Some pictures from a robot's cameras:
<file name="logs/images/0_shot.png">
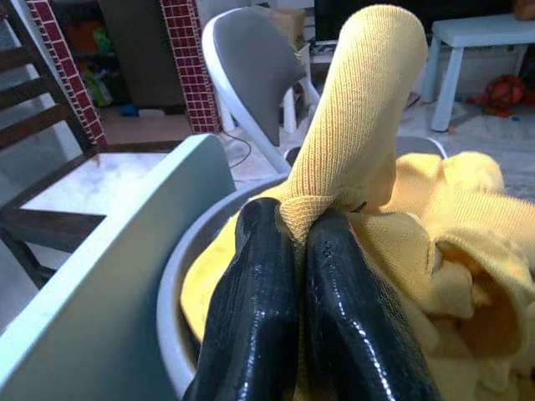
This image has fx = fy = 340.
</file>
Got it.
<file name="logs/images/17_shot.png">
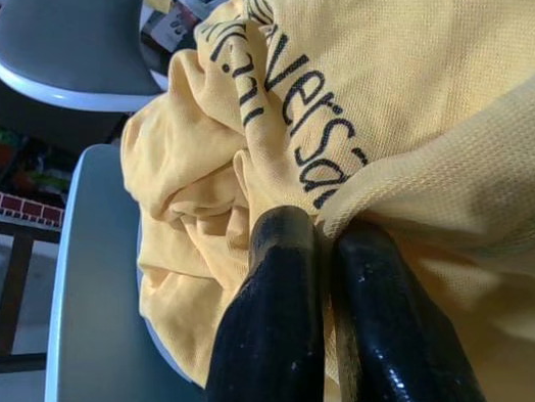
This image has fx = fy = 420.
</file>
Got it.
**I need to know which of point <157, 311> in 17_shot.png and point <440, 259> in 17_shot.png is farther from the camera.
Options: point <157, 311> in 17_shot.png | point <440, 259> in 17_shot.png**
point <157, 311> in 17_shot.png

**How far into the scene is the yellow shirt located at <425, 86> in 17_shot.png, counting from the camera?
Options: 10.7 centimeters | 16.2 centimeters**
10.7 centimeters

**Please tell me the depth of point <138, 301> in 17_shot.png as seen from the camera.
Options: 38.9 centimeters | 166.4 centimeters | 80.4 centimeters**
38.9 centimeters

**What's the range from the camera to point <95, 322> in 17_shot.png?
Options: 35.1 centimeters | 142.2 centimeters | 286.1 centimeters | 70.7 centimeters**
35.1 centimeters

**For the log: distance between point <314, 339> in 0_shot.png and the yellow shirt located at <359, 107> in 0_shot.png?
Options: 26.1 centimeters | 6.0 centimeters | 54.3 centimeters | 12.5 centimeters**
6.0 centimeters

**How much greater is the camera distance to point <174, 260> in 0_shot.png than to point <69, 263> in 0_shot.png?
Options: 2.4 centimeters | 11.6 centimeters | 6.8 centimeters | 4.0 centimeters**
6.8 centimeters

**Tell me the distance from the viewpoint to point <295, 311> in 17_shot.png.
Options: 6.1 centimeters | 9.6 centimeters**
6.1 centimeters

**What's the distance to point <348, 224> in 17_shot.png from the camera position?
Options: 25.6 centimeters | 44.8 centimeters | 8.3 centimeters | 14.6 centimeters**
8.3 centimeters

